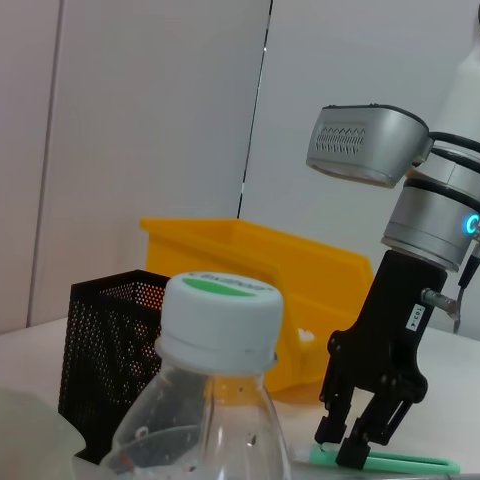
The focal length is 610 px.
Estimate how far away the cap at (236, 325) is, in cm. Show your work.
Real span ≈ 2.9 cm
Edge pixels: (162, 314), (278, 332)
Span in the image = √((278 − 162)² + (332 − 314)²) = 117 px
Depth = focal length × real span / span in the image = 610 × 2.9 / 117 = 15.1 cm
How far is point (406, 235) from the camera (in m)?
0.417
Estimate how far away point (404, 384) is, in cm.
41.2
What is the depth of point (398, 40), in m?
0.887
